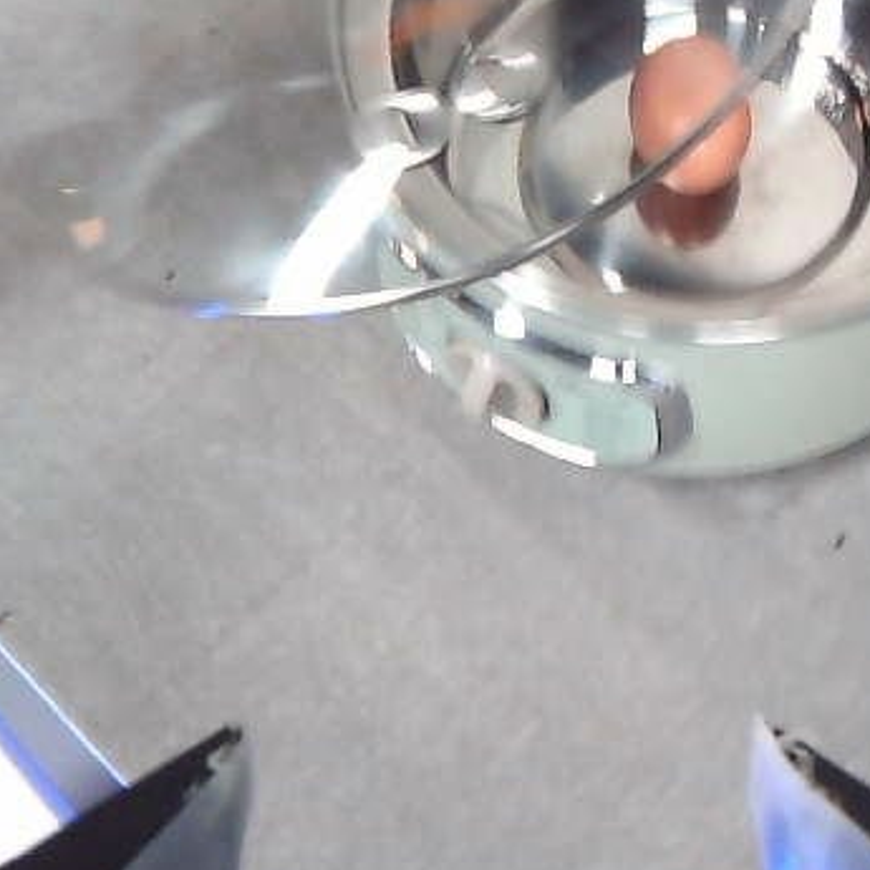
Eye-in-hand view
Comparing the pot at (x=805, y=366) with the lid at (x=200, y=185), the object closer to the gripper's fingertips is the pot.
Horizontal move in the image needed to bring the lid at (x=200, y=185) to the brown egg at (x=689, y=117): right.
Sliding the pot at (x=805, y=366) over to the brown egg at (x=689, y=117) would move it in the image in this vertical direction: up.
